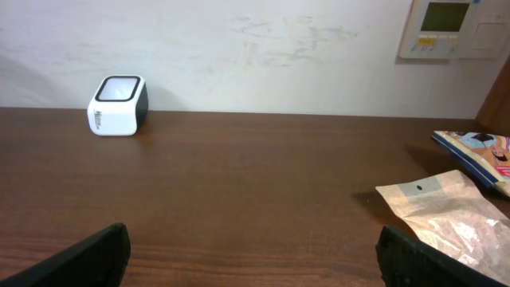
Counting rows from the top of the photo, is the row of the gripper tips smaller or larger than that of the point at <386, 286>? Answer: smaller
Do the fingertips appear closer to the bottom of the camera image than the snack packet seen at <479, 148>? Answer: yes
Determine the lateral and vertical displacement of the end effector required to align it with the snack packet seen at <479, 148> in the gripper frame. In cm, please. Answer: right: 32.3 centimeters / down: 8.9 centimeters
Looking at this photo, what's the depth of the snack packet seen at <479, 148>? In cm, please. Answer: 36.6 centimeters
